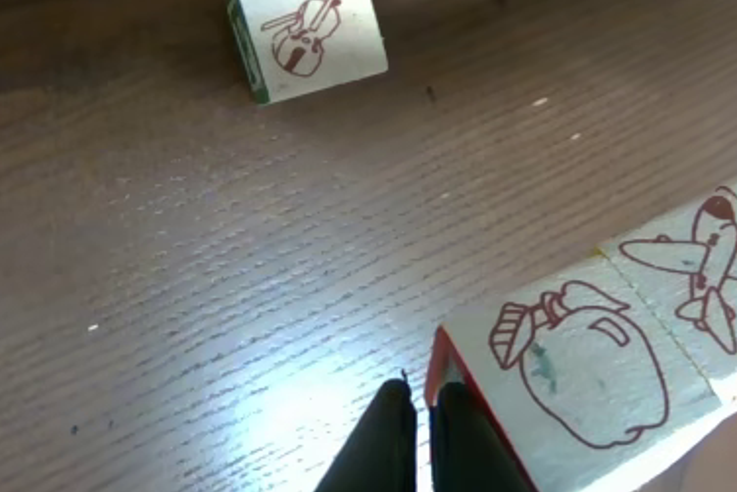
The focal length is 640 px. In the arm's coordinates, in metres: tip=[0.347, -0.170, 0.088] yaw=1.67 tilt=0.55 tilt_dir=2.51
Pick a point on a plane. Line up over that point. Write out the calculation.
Plane: pixel (706, 271)
Where the gripper would land: (296, 287)
Gap right in the image ≈ 0.044 m
Gap up in the image ≈ 0.021 m
Image right, in the arm's axes = (cos(yaw), sin(yaw)) = (cos(1.67), sin(1.67)) = (-0.099, 0.995)
Image up, in the arm's axes = (-sin(yaw), cos(yaw)) = (-0.995, -0.099)
Move = gap right × image right + gap up × image up = 0.044 × (-0.099, 0.995) + 0.021 × (-0.995, -0.099) = (-0.025, 0.042) m
Goal = tip + move = (0.347, -0.170) + (-0.025, 0.042) = (0.322, -0.128) m
Distance to move = √((-0.025)² + 0.042²) = 0.049 m
Lined up already (within 0.02 m)? 0.049 ≥ 0.02, so no
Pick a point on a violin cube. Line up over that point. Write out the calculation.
Violin cube: pixel (308, 26)
Where the gripper would land: (296, 287)
Gap right in the image ≈ -0.002 m
Gap up in the image ≈ 0.069 m
Image right, in the arm's axes = (cos(yaw), sin(yaw)) = (cos(1.67), sin(1.67)) = (-0.099, 0.995)
Image up, in the arm's axes = (-sin(yaw), cos(yaw)) = (-0.995, -0.099)
Move = gap right × image right + gap up × image up = -0.002 × (-0.099, 0.995) + 0.069 × (-0.995, -0.099) = (-0.068, -0.009) m
Goal = tip + move = (0.347, -0.170) + (-0.068, -0.009) = (0.279, -0.179) m
Distance to move = √((-0.068)² + (-0.009)²) = 0.069 m
Lined up already (within 0.02 m)? 0.069 ≥ 0.02, so no
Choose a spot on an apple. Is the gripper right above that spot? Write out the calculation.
Apple: pixel (598, 375)
Where the gripper would land: (296, 287)
Gap right in the image ≈ 0.021 m
Gap up in the image ≈ 0.009 m (as if seen from straight overhead; perspective puts the point's pixel below the landing spot)
Image right, in the arm's axes = (cos(yaw), sin(yaw)) = (cos(1.67), sin(1.67)) = (-0.099, 0.995)
Image up, in the arm's axes = (-sin(yaw), cos(yaw)) = (-0.995, -0.099)
Move = gap right × image right + gap up × image up = 0.021 × (-0.099, 0.995) + 0.009 × (-0.995, -0.099) = (-0.011, 0.020) m
Goal = tip + move = (0.347, -0.170) + (-0.011, 0.020) = (0.336, -0.150) m
Distance to move = √((-0.011)² + 0.020²) = 0.023 m
Lined up (within 0.02 m)? 0.023 ≥ 0.02, so no
